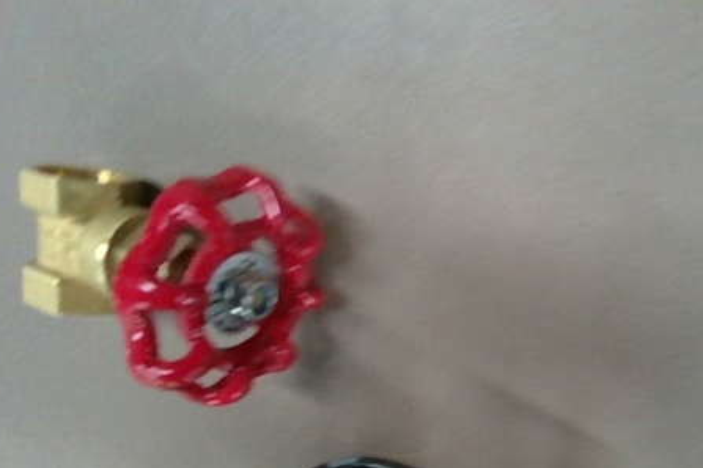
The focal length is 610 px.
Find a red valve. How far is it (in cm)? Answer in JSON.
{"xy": [220, 285], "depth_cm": 12.3}
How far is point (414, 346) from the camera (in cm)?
15.4
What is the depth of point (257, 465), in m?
0.175
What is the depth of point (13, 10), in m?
0.155
